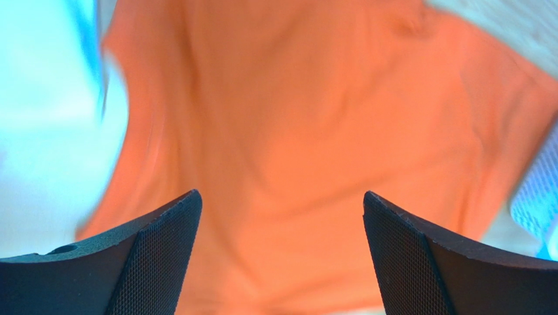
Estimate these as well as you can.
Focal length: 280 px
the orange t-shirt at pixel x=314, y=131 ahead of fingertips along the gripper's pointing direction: 14 cm
